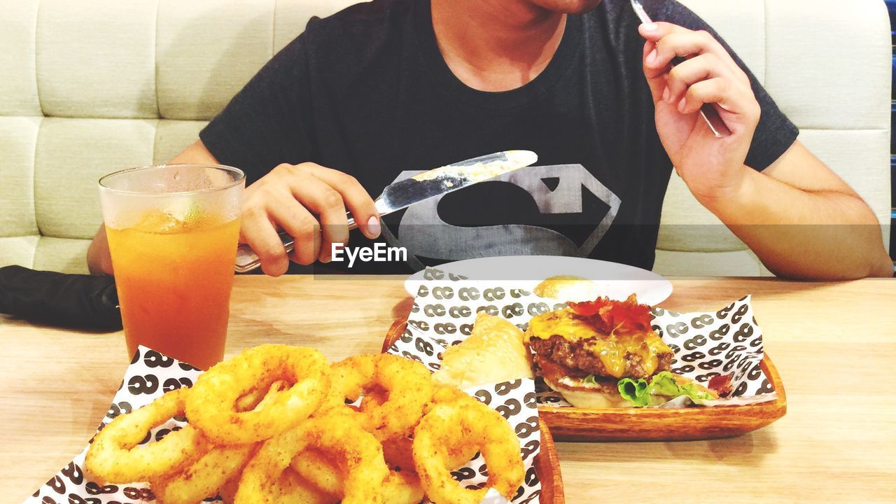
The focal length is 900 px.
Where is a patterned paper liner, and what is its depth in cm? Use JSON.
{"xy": [178, 375], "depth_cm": 42.9}
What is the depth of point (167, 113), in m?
0.949
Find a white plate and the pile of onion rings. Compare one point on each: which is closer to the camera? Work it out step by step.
White plate: pixel (556, 267), depth: about 67.9 cm
Pile of onion rings: pixel (311, 435), depth: about 36.5 cm
Compare the depths: 36.5 < 67.9
Answer: pile of onion rings
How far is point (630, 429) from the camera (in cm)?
43.0
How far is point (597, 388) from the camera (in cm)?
49.4
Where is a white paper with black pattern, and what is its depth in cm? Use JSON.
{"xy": [679, 330], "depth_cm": 54.5}
